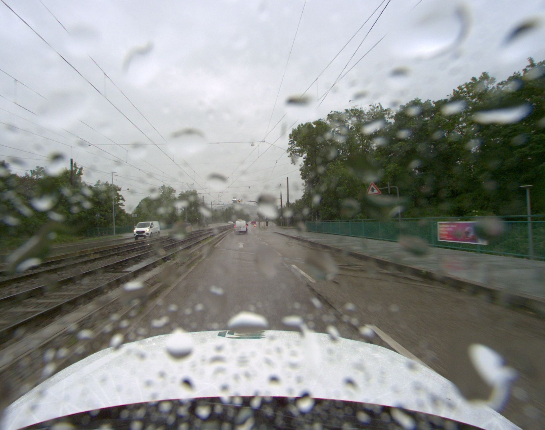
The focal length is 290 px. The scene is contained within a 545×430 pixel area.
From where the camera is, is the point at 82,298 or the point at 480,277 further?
the point at 480,277

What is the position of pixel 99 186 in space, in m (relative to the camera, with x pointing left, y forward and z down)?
(26.18, 40.70, -4.18)

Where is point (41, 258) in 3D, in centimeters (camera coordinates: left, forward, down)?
(1054, 1188, 198)

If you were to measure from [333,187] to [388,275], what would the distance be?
847 inches

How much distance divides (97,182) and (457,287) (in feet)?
148

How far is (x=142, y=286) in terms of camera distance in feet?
20.0

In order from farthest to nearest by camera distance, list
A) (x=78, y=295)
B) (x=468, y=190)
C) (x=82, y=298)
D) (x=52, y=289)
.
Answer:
(x=468, y=190) > (x=52, y=289) > (x=78, y=295) > (x=82, y=298)

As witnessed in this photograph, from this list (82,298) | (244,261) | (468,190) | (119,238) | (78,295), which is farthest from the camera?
(468,190)

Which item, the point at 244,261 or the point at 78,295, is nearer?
the point at 78,295

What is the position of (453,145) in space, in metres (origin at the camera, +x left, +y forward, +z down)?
(-21.27, 37.73, -8.23)

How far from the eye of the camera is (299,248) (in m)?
16.4

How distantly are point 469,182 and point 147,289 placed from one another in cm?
3833

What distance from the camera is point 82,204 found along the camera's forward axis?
1396 inches

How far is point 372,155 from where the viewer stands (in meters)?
38.1

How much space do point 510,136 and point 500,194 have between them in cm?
522

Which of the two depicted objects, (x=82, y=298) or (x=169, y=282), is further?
(x=169, y=282)

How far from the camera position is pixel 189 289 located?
21.4ft

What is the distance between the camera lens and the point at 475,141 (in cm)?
3163

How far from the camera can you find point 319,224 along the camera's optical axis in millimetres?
31996

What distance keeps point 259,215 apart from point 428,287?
47.7 metres

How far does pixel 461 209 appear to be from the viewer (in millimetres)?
34792

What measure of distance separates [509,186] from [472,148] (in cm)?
632

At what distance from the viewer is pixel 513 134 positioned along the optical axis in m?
26.6
